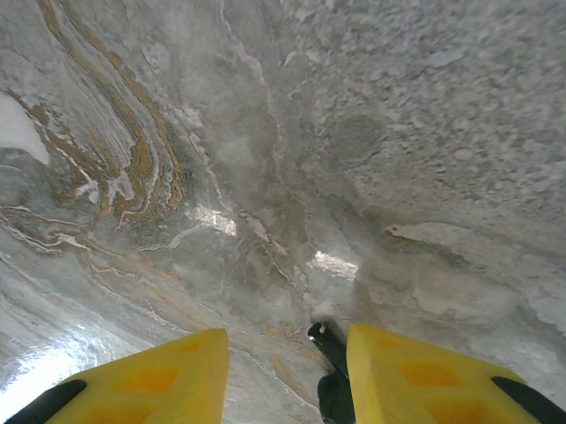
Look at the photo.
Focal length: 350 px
- How far would my fingertips travel in a straight line to get to the black earbud seen at (332, 389), in centimetres?
- 2.6 centimeters
